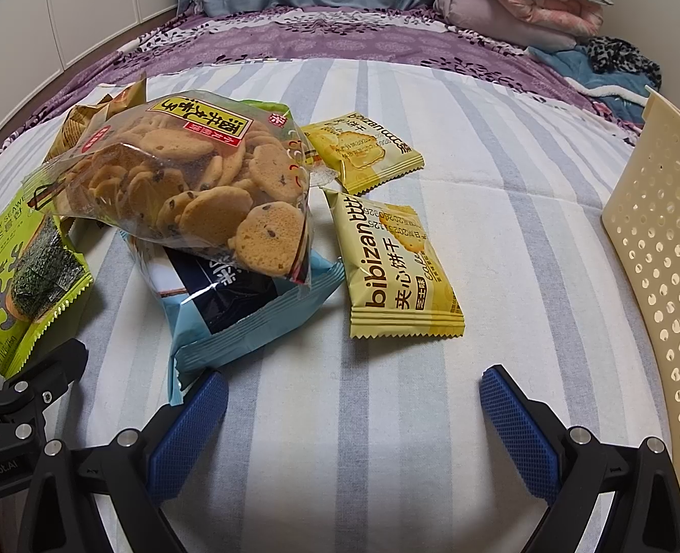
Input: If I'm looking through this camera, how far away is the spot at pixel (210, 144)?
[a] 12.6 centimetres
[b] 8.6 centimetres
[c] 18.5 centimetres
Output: [b]
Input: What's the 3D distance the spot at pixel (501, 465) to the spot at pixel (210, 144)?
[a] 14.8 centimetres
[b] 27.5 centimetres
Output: [a]
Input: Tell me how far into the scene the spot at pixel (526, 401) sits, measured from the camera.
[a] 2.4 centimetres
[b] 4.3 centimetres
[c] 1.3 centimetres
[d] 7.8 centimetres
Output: [d]
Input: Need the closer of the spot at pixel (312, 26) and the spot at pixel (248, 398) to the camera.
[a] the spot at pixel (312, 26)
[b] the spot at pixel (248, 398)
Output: [b]
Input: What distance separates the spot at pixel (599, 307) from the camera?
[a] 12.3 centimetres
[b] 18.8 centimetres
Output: [a]
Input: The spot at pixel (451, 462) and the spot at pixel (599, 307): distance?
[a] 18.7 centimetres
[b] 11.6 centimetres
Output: [b]
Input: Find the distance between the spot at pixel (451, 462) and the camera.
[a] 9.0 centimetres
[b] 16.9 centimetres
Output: [a]
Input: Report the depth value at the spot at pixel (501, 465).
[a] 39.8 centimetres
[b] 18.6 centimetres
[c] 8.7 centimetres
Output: [c]
